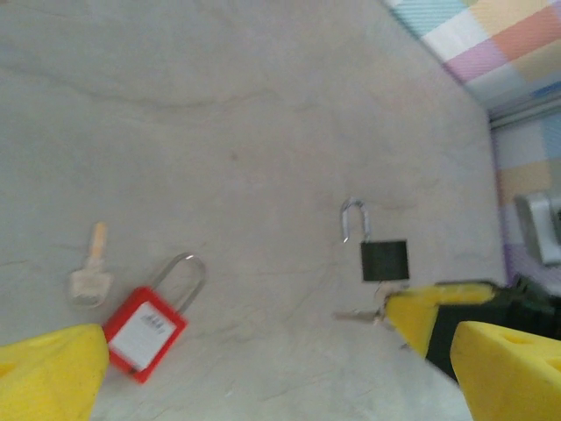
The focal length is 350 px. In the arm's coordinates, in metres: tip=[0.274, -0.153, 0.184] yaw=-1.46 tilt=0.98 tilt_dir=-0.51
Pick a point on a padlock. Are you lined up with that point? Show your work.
Padlock: pixel (143, 329)
Spot straight below the gripper: (113, 327)
Gap right in the image ≈ 0.017 m
Gap up in the image ≈ -0.001 m
Image right, in the arm's axes = (cos(yaw), sin(yaw)) = (cos(-1.46), sin(-1.46)) = (0.111, -0.994)
Image up, in the arm's axes = (-sin(yaw), cos(yaw)) = (0.994, 0.111)
Move = gap right × image right + gap up × image up = 0.017 × (0.111, -0.994) + (-0.001) × (0.994, 0.111) = (0.001, -0.017) m
Goal = tip + move = (0.274, -0.153) + (0.001, -0.017) = (0.275, -0.170) m
Distance to move = √(0.001² + (-0.017)²) = 0.017 m
Lined up (within 0.02 m)? 0.017 < 0.02, so yes
